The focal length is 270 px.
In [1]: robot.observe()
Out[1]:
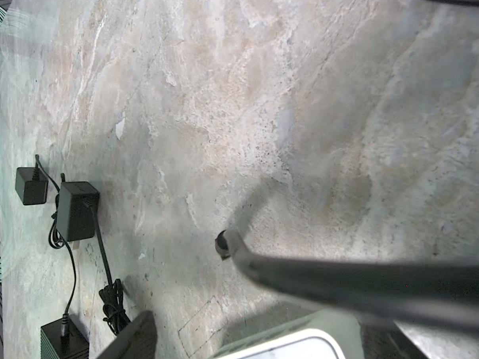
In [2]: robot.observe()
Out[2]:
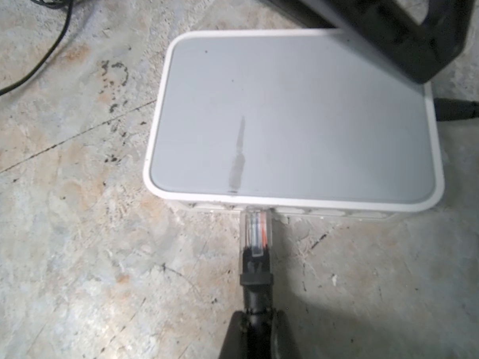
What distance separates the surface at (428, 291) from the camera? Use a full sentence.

The distance between the lens and the surface at (428, 291) is 9.3 cm.

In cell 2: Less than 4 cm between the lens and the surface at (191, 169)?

No

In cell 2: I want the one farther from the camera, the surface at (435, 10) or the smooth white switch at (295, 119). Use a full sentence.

Between the surface at (435, 10) and the smooth white switch at (295, 119), the object deeper in the scene is the smooth white switch at (295, 119).

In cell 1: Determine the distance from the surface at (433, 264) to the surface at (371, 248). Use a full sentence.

The surface at (433, 264) and the surface at (371, 248) sit about 2.3 cm from each other.

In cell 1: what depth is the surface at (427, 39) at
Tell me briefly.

The surface at (427, 39) is at a depth of 9.7 cm.

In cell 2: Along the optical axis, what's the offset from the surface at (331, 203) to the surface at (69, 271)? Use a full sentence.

The extra depth of the surface at (69, 271) over the surface at (331, 203) is 3.1 cm.

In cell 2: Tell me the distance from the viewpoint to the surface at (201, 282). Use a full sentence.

Seen from the camera, the surface at (201, 282) lies at a depth of 10.8 cm.

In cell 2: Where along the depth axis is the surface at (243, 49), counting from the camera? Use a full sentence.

The surface at (243, 49) has a depth from the camera of 11.1 cm.

